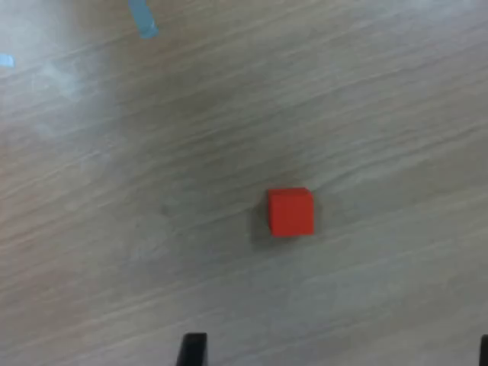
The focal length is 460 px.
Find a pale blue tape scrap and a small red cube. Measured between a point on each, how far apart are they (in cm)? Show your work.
Pale blue tape scrap: at (141, 13), depth ~ 28.6 cm
Small red cube: at (290, 205), depth ~ 28.2 cm
Gap in the image plane ~ 14.8 cm
Depth gap = 28.6 - 28.2 = 0.4 cm
Total distance = sqrt(gap in the image plane**2 + depth gap**2) = sqrt(14.8**2 + 0.4**2) = 14.8 cm
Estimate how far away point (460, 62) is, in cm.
30.0
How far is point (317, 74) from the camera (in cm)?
29.6
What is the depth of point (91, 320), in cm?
31.3
